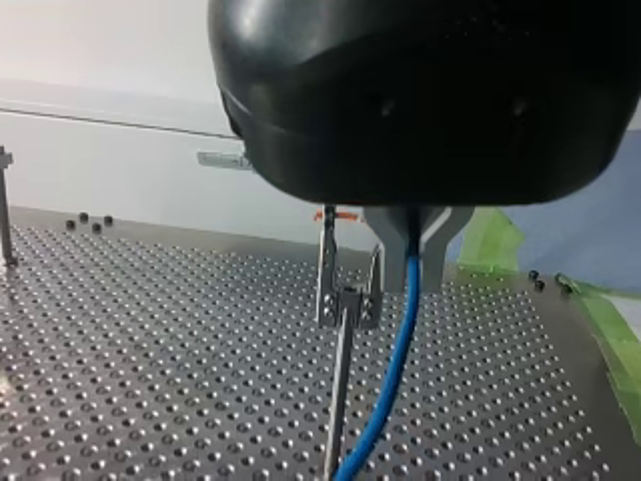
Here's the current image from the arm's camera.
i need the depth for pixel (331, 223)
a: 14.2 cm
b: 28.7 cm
b: 28.7 cm
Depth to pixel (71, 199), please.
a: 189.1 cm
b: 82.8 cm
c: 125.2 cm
c: 125.2 cm
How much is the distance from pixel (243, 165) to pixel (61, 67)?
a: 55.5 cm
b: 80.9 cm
a: 55.5 cm
